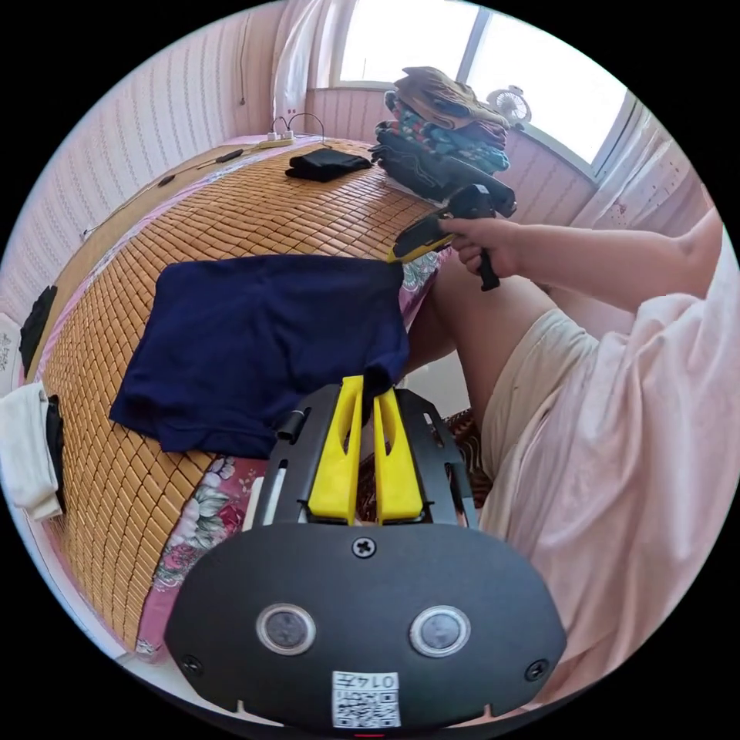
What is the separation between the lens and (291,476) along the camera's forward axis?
0.066 metres

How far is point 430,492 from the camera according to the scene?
6.3cm

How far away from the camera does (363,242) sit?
0.453 m

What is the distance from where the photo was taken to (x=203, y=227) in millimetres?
437

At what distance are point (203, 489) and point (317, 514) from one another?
12.88 inches

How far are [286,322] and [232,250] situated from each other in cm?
30.6

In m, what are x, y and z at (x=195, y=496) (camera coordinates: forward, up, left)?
(0.235, -0.181, 0.270)

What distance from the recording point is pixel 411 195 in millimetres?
590

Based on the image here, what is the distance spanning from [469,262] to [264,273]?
35.8 cm

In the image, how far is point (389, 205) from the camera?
54.3cm

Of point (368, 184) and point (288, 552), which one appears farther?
point (368, 184)

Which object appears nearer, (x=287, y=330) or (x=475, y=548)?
(x=475, y=548)

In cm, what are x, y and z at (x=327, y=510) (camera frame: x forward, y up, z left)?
(5.9, -4.0, 1.4)

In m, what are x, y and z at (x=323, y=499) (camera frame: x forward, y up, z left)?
(0.062, -0.038, 0.015)

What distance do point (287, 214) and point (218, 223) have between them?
22.7 cm

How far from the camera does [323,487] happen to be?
6.5cm

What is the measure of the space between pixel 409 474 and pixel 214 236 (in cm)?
71.1

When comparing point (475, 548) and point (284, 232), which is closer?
point (475, 548)

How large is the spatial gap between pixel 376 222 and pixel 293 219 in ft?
0.734

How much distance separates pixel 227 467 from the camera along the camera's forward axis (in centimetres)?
26.5

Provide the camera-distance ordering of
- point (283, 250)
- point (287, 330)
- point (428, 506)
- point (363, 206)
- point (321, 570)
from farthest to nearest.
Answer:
point (363, 206), point (283, 250), point (287, 330), point (428, 506), point (321, 570)

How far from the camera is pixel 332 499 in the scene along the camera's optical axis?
62 millimetres

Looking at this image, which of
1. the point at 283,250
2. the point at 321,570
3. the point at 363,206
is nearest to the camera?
the point at 321,570
